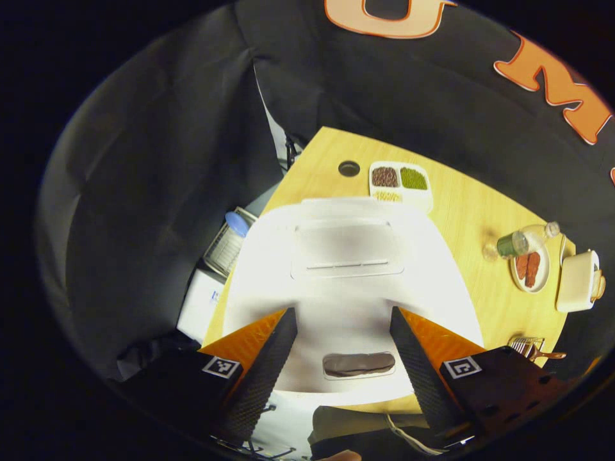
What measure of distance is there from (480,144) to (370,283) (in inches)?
21.47

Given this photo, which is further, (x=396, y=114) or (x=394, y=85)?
(x=396, y=114)

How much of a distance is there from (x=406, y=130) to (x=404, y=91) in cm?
15.4

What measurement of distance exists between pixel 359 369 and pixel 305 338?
0.058 m

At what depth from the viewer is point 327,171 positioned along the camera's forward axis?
0.505 meters

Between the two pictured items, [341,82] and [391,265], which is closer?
[391,265]

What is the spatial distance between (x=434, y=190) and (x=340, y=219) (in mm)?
365

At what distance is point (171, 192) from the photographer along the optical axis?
1.809ft

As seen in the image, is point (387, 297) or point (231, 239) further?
point (231, 239)

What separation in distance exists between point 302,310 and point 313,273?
0.152 ft

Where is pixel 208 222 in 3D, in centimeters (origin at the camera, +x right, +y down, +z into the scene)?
(-44.6, -4.1, 84.3)

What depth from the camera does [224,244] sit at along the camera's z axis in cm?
112.6

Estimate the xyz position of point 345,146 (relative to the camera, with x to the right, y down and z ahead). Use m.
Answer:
(0.101, -0.276, 0.537)

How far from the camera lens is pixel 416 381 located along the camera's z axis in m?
0.070

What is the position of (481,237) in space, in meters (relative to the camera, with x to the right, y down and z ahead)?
(0.432, 0.020, 0.378)

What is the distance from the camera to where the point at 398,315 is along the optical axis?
138 millimetres

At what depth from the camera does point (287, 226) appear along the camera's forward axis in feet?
0.830

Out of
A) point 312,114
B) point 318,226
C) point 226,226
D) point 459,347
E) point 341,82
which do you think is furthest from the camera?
point 226,226

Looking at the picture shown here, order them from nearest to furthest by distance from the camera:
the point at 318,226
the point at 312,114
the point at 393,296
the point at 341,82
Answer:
the point at 393,296 < the point at 318,226 < the point at 341,82 < the point at 312,114

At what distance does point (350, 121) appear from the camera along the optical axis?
2.011ft

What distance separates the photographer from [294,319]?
161 mm

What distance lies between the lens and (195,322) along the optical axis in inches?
29.90

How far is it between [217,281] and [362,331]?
0.834 meters
